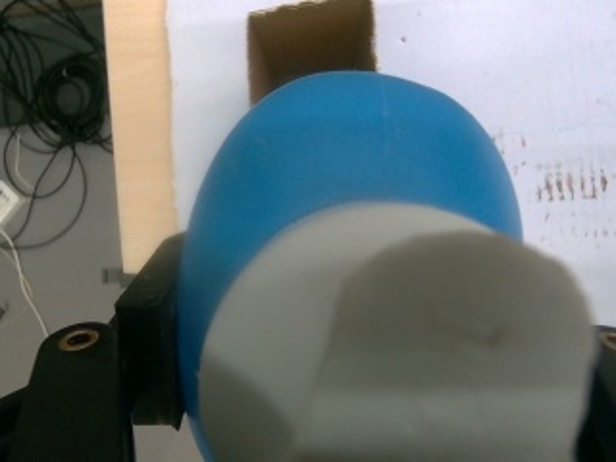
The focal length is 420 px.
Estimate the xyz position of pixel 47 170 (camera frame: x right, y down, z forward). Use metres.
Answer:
(-0.833, -0.194, 1.266)

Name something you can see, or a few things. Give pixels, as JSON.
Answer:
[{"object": "bottle", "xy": [353, 153]}, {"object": "white cap", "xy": [395, 326]}]

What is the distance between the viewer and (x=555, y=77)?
1.533ft

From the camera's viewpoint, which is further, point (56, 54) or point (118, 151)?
point (56, 54)

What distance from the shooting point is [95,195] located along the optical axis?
126.5 cm

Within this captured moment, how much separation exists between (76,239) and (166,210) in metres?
0.939

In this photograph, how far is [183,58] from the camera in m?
0.497

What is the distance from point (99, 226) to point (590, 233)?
125.4cm

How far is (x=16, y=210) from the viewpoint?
128.3cm

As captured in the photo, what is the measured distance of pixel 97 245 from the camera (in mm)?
1278

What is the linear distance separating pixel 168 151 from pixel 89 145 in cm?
90.1

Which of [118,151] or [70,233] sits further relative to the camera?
[70,233]

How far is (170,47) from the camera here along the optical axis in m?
0.498

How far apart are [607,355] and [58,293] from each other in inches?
59.50

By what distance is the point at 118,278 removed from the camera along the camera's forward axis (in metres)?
0.552

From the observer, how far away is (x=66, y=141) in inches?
49.26

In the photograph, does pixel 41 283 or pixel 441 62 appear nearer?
pixel 441 62

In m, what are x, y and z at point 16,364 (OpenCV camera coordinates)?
(-0.988, 0.454, 1.331)
